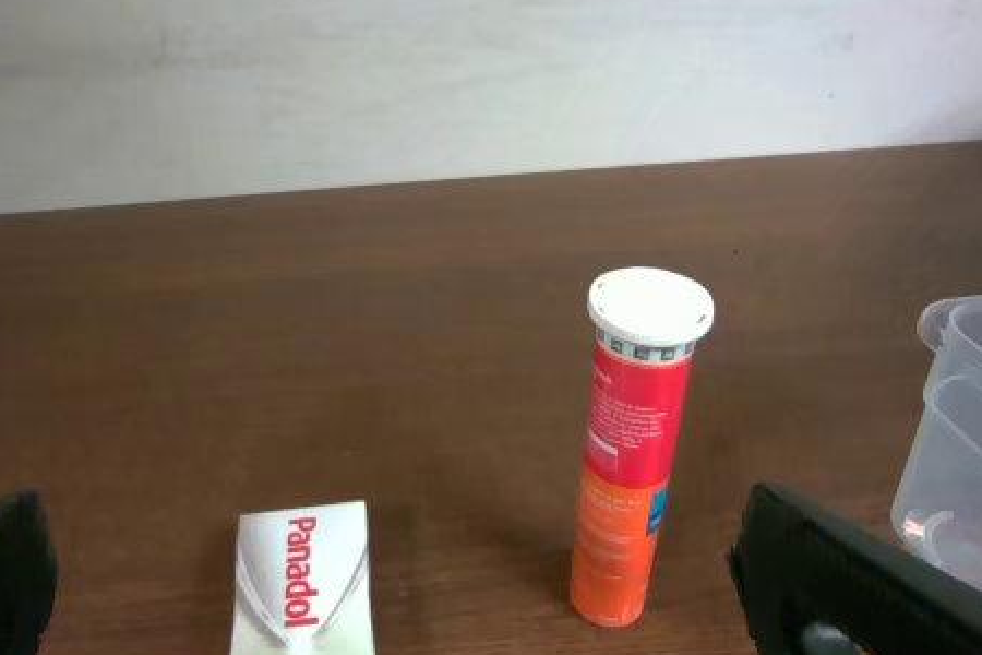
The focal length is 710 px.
Q1. Suppose you drive the end effector forward by 0.15 meters. Would you still come up short of the white cap?
A1. Nope.

Q2. Suppose you drive the end effector forward by 0.2 meters. Would you still come up short of the white box at pixel (300,546)?
A2. Nope.

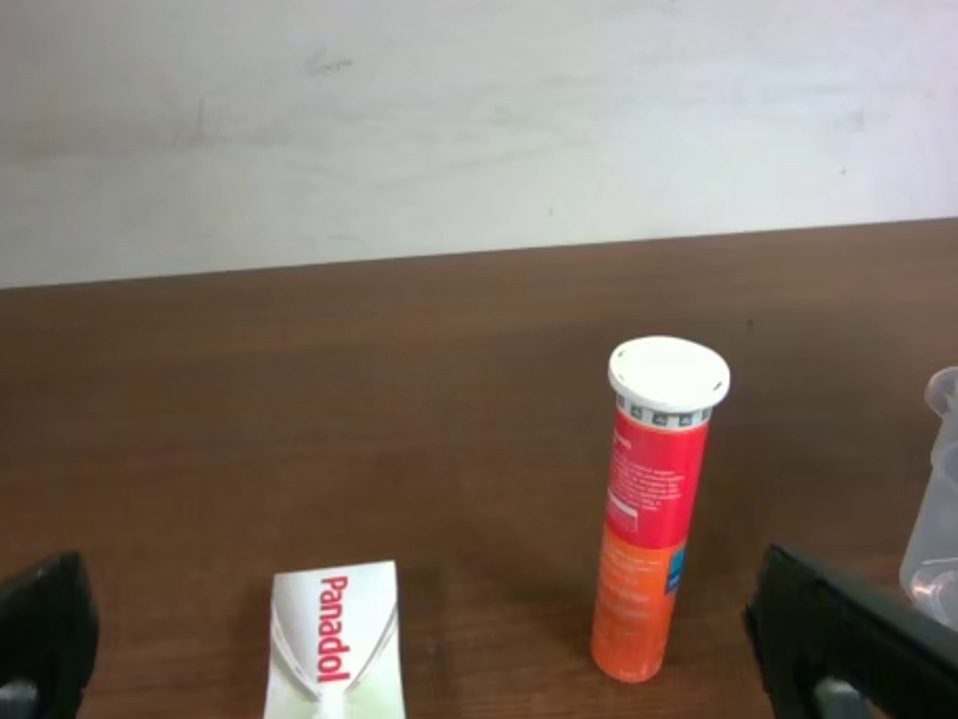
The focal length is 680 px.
Q3. Suppose you drive the end effector forward by 0.2 meters. Would you still come up short of the white cap?
A3. Nope.

Q4. Suppose you drive the end effector forward by 0.2 meters. Would you still come up short of the white box at pixel (332,604)?
A4. Nope.

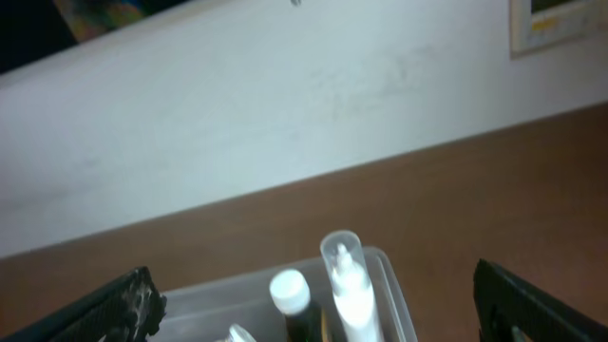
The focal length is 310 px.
Q5. Suppose you drive the end effector forward by 0.32 meters. Would you still come up short of the container at pixel (214,304)?
A5. Nope.

Q6. Suppose you drive the end effector forward by 0.054 meters. Would you still come up short of the white bottle at pixel (340,245)?
A6. Yep.

